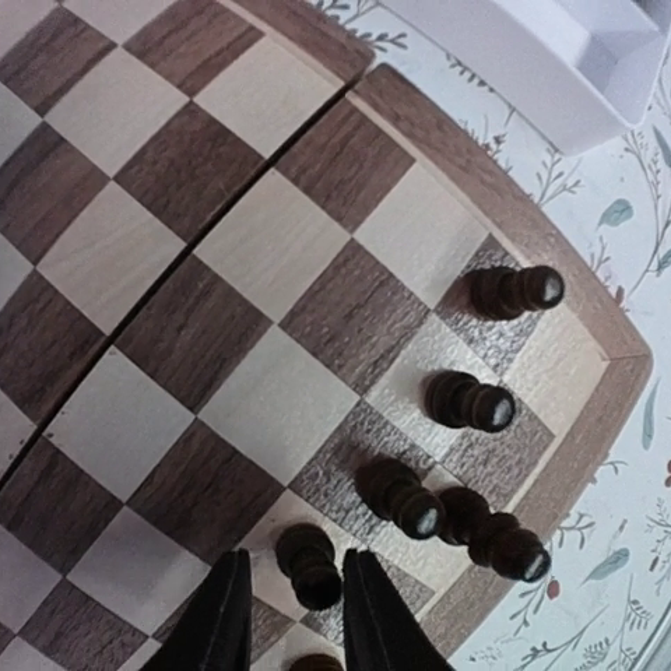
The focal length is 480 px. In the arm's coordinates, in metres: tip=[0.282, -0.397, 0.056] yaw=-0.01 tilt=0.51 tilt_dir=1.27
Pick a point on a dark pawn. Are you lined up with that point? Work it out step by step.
Dark pawn: pixel (305, 551)
Spot straight below the gripper: (290, 549)
Gap right in the image ≈ 0.005 m
Gap up in the image ≈ -0.004 m
Image right, in the arm's axes = (cos(yaw), sin(yaw)) = (cos(-0.01), sin(-0.01)) = (1.000, -0.010)
Image up, in the arm's axes = (-sin(yaw), cos(yaw)) = (0.010, 1.000)
Move = gap right · image right + gap up · image up = 0.005 · (1.000, -0.010) + (-0.004) · (0.010, 1.000) = (0.005, -0.004) m
Target = tip + move = (0.282, -0.397) + (0.005, -0.004) = (0.287, -0.401) m
Length of the move = √(0.005² + (-0.004)²) = 0.006 m
Lined up (within 0.02 m)? 0.006 < 0.02, so yes
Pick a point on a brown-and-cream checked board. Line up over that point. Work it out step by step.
Brown-and-cream checked board: pixel (158, 259)
Spot straight below the gripper: (290, 549)
Gap right in the image ≈ -0.031 m
Gap up in the image ≈ 0.070 m
Image right, in the arm's axes = (cos(yaw), sin(yaw)) = (cos(-0.01), sin(-0.01)) = (1.000, -0.010)
Image up, in the arm's axes = (-sin(yaw), cos(yaw)) = (0.010, 1.000)
Move = gap right · image right + gap up · image up = -0.031 · (1.000, -0.010) + 0.070 · (0.010, 1.000) = (-0.030, 0.070) m
Target = tip + move = (0.282, -0.397) + (-0.030, 0.070) = (0.252, -0.327) m
Length of the move = √((-0.030)² + 0.070²) = 0.076 m
Lined up before the move (within 0.02 m)? 0.076 ≥ 0.02, so no
